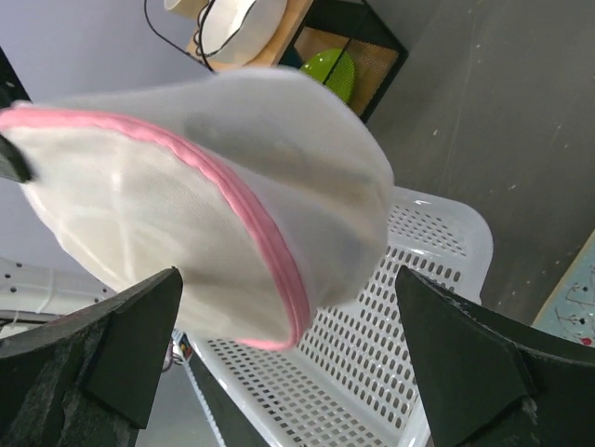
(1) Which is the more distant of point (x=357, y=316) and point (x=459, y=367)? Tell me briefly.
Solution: I'd go with point (x=357, y=316).
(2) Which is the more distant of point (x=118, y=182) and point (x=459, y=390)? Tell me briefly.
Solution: I'd go with point (x=118, y=182).
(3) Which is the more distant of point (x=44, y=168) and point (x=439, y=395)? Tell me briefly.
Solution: I'd go with point (x=44, y=168).
